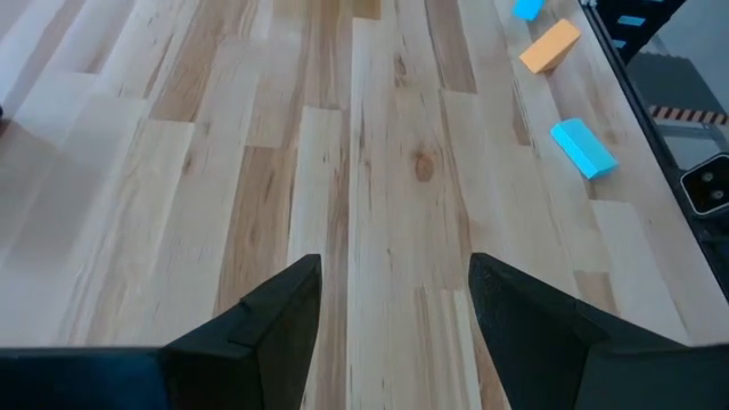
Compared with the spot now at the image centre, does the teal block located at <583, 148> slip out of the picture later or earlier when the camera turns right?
later

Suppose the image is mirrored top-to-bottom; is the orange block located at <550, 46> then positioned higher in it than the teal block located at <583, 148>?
no

